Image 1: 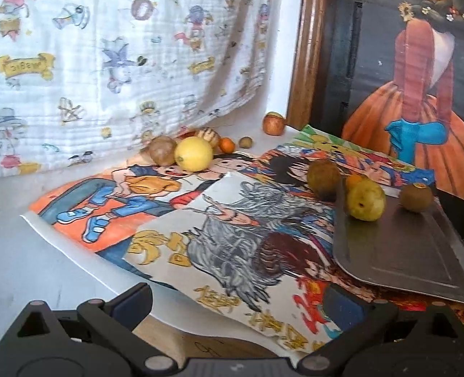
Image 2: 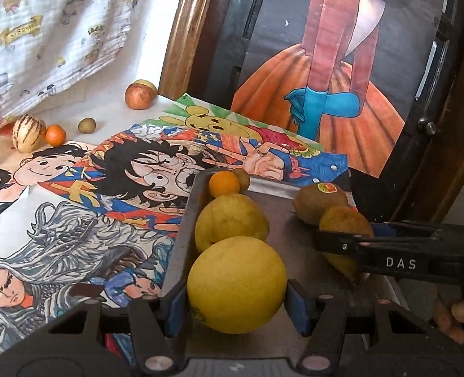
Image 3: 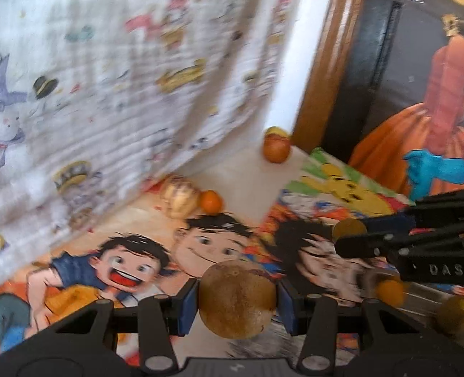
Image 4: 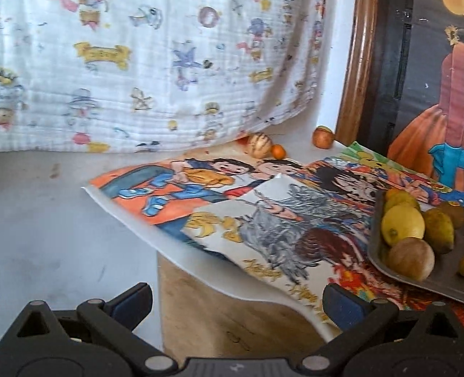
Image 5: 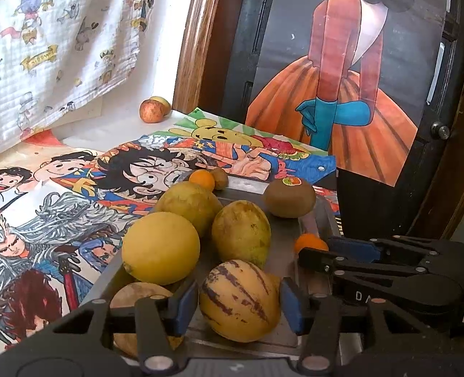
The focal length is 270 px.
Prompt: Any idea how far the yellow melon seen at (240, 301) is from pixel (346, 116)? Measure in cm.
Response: 83.3 cm.

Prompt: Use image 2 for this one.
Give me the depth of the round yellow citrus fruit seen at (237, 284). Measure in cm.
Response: 11.4 cm.

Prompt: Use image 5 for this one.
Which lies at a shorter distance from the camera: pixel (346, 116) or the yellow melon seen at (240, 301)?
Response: The yellow melon seen at (240, 301).

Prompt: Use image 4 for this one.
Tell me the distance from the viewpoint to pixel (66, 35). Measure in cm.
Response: 21.0 cm.

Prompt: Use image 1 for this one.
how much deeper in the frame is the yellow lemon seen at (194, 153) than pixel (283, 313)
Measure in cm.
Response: 22.6 cm.

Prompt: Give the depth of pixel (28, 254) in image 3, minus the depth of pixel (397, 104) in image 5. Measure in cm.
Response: -58.5 cm.

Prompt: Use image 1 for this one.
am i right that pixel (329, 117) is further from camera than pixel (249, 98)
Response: Yes.

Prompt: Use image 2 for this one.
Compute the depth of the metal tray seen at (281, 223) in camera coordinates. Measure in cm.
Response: 27.7 cm.

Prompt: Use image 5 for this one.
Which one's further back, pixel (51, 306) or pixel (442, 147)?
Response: Pixel (442, 147).

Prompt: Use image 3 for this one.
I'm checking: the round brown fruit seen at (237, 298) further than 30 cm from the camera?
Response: No.

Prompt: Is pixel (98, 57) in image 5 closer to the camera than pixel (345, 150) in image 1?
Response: Yes.

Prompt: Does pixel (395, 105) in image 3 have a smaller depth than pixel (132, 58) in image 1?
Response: No.

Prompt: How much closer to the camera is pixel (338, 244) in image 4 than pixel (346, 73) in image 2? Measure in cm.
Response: 50.6 cm.

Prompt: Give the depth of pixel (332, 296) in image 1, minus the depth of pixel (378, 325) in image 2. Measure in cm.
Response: 4.4 cm.

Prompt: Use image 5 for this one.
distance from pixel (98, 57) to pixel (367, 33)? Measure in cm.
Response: 77.2 cm.

